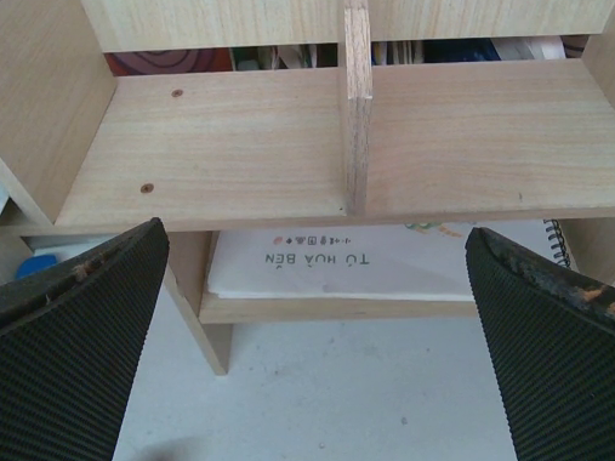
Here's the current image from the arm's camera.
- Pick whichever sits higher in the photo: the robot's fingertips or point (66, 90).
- point (66, 90)
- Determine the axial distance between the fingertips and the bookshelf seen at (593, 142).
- 14 cm
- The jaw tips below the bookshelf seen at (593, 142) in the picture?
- yes
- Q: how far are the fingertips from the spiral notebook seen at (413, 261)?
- 25 cm
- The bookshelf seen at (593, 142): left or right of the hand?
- right
